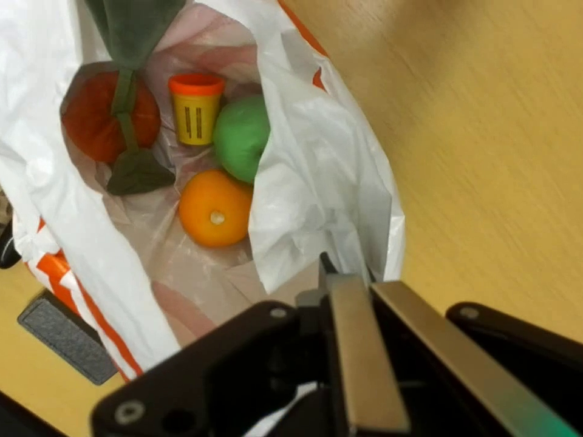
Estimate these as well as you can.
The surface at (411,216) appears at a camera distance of 18.7 inches.
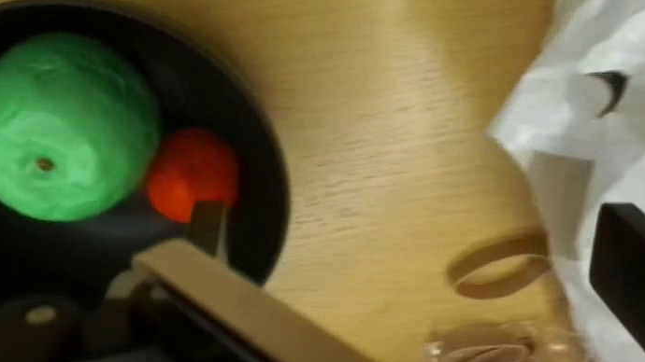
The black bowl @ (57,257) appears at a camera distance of 13.5 inches.
